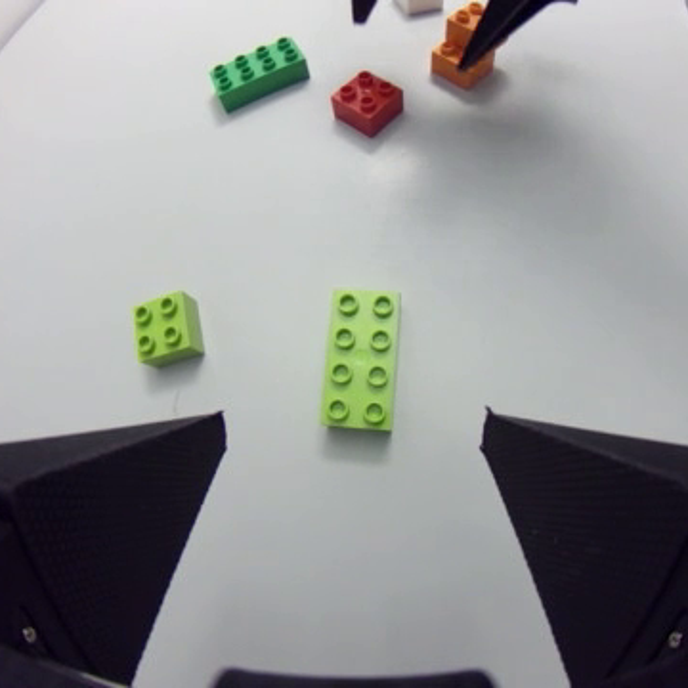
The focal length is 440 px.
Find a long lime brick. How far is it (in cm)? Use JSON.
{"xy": [365, 358], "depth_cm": 19.1}
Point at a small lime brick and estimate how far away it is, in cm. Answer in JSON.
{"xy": [165, 327], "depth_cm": 20.4}
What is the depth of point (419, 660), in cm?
16.4
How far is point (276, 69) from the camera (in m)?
0.252
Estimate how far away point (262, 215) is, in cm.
24.1
